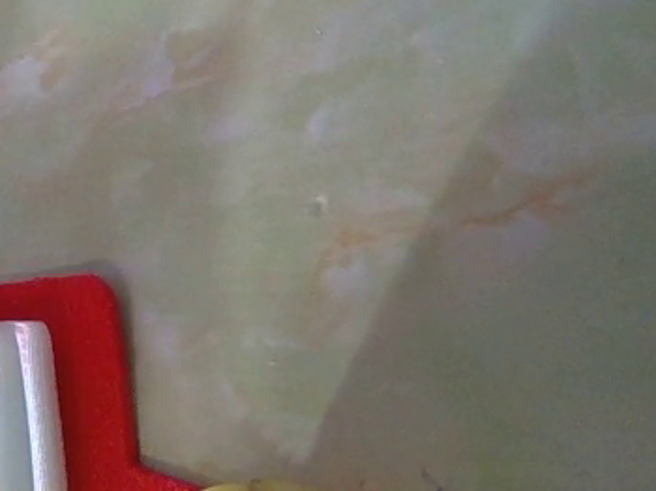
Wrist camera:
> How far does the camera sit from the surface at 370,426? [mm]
It's about 92 mm away.
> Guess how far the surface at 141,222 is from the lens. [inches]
Somewhere near 4.3 in.
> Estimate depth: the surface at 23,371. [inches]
The depth is 4.3 in.
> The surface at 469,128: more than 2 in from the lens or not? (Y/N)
Y.
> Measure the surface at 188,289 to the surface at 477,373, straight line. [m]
Approximately 0.042 m.
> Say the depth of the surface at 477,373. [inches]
3.4 in or so.
